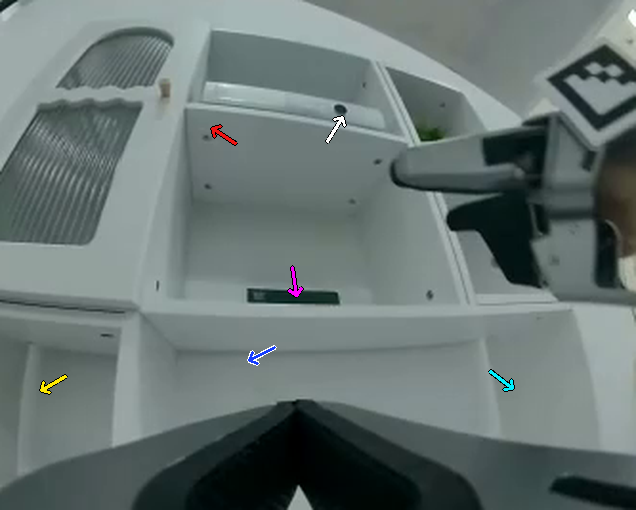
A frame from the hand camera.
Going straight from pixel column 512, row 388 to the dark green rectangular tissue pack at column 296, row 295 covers 531 millimetres.
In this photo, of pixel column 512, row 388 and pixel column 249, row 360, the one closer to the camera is pixel column 249, row 360.
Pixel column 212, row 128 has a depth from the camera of 421 millimetres.
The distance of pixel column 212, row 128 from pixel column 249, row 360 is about 389 millimetres.
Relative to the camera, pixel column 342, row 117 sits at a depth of 469 millimetres.
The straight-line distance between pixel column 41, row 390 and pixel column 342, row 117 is 680 millimetres.
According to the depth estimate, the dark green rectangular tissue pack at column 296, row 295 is 466 millimetres from the camera.
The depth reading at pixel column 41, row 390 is 314 millimetres.
